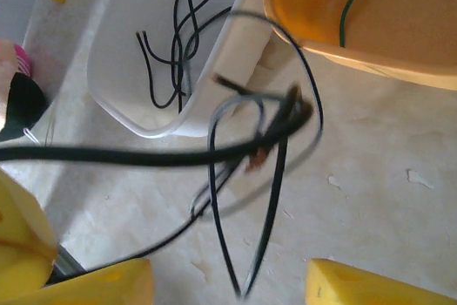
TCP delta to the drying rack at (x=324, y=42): Drying rack not visible.
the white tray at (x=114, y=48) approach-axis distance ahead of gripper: 11.1 inches.
